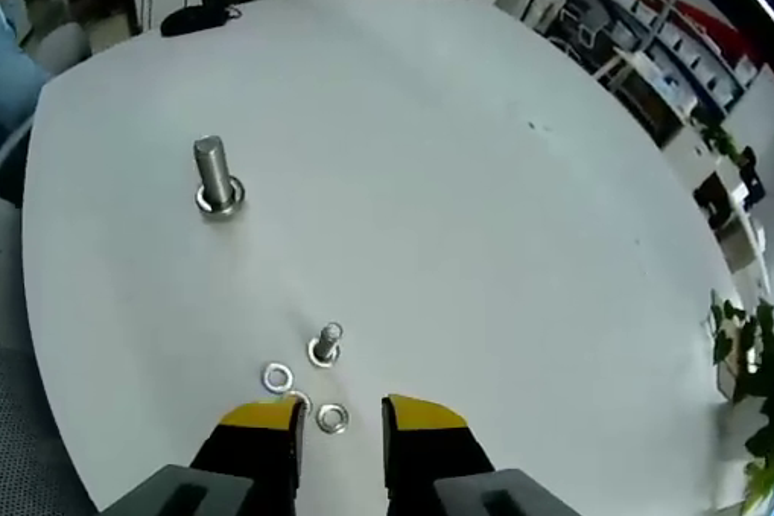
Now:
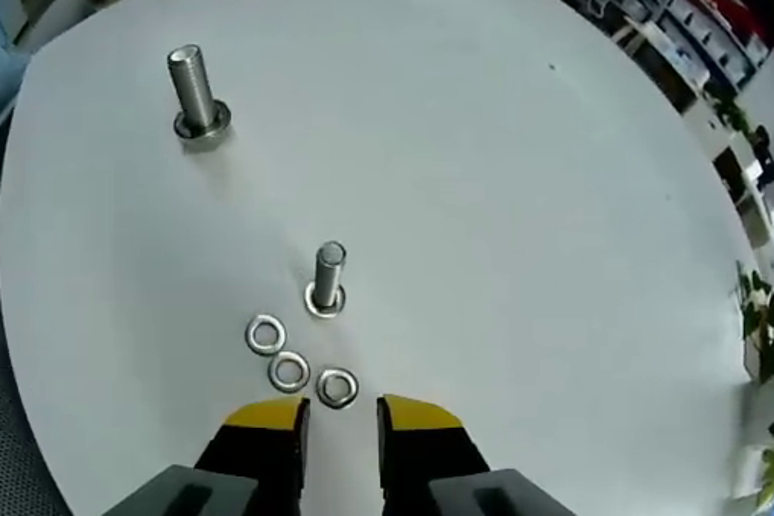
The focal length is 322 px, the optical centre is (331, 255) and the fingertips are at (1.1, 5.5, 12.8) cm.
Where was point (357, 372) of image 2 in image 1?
[350, 407]
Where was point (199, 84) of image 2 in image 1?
[220, 169]
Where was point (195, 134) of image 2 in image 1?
[214, 209]
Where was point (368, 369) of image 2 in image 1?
[360, 405]
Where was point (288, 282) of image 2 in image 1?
[294, 339]
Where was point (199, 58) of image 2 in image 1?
[221, 148]
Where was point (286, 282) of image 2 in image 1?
[293, 339]
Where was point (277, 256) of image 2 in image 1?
[285, 318]
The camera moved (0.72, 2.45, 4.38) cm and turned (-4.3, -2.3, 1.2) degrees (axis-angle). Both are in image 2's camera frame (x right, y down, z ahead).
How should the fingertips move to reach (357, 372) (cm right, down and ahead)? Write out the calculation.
In image 1: (350, 407)
Lens distortion: small
Corrected for the turn = (350, 407) rotated by (4.3, 2.3, -1.2) degrees = (365, 378)
Disparity in x = 365 − 357 = 8 px, too small to triangulate
Depth ≈ 14.3 cm
Right of the camera ≈ 1.2 cm
Down from the camera ≈ 5.5 cm
Offset = (right, down, depth) − fingertips = (1.2, 5.5, 14.3) − (1.1, 5.5, 12.8) = (0.1, 0.0, 1.5) cm
Between the fingers? no
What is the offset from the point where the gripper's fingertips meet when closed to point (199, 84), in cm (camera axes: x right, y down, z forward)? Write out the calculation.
In image 1: (220, 169)
Lens distortion: too large to triangulate
Depth ≈ 14.6 cm
Right of the camera ≈ -7.1 cm
Down from the camera ≈ -9.3 cm
Offset = (right, down, depth) − fingertips = (-7.1, -9.3, 14.6) − (1.1, 5.5, 12.8) = (-8.2, -14.8, 1.8) cm
Between the fingers? no
